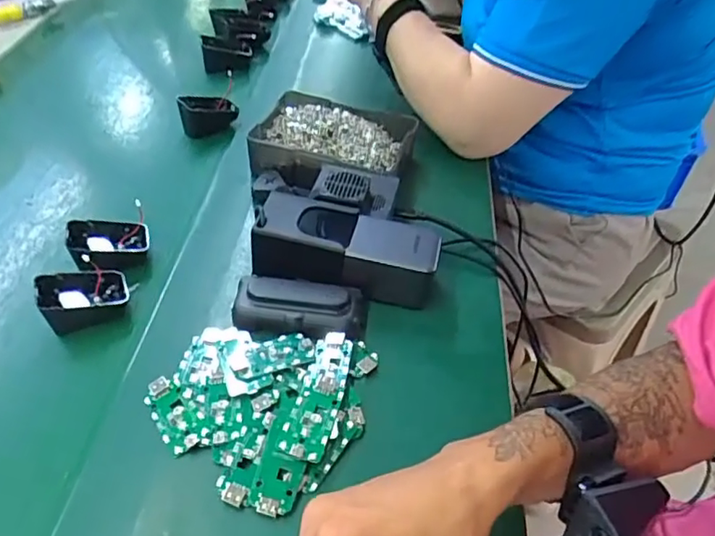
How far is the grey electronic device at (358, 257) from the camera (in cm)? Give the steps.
Edge pixels: (252, 229), (436, 271)
Actual size ≈ 16.5 cm
Apparent size = √((436 - 252)² + (271 - 229)²) = 189 px
Focal length ≈ 560 px
Distance from the camera = focal length × actual size / apparent size = 560 × 16.5 / 189 = 48.9 cm
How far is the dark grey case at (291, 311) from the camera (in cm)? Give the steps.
Edge pixels: (234, 301), (366, 317)
Actual size ≈ 11.1 cm
Apparent size = √((366 - 234)² + (317 - 301)²) = 133 px
Distance from the camera = focal length × actual size / apparent size = 560 × 11.1 / 133 = 46.7 cm
